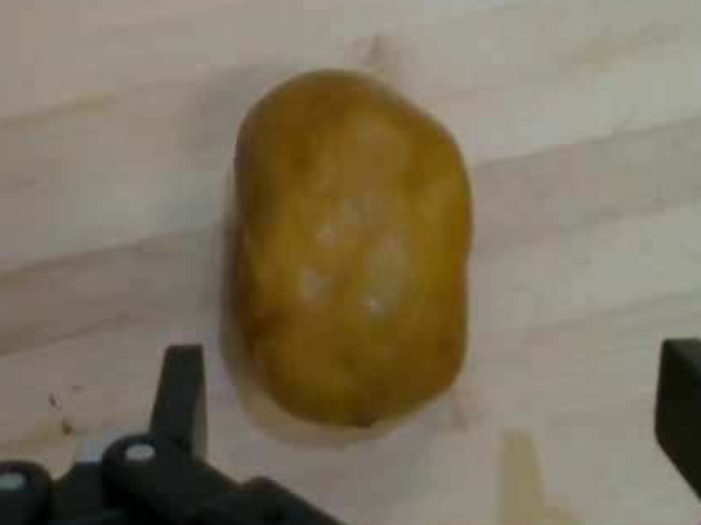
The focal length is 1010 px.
Operator: How much is the width of the potato at (349, 247)?
A: 2 inches B: 1 inch
Robot: A
Operator: Looking at this picture, how long is the potato at (349, 247)?
A: 4 inches B: 8 inches
Robot: A
Operator: What is the distance between the camera and the potato at (349, 247)?
A: 35 inches B: 9 inches C: 68 inches D: 18 inches
Robot: B
